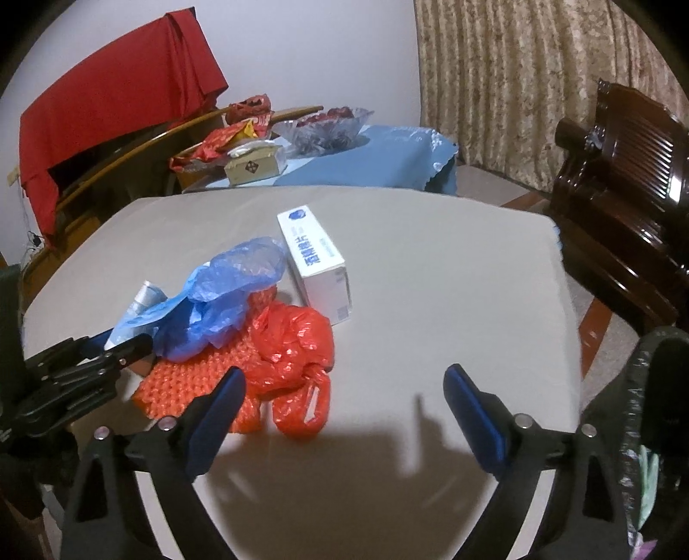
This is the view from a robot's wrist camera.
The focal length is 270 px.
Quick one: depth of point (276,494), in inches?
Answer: 4.6 in
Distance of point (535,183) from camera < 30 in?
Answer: no
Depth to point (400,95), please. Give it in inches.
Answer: 68.1 in
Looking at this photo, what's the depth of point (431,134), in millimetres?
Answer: 703 mm
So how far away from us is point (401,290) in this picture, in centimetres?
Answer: 22.1 cm
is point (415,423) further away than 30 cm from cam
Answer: no
